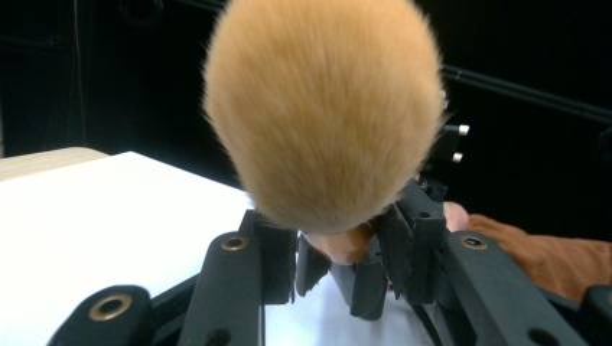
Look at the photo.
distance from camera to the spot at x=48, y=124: 1.147 m
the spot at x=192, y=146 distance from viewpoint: 1.307 m
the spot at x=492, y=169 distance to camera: 1.033 m
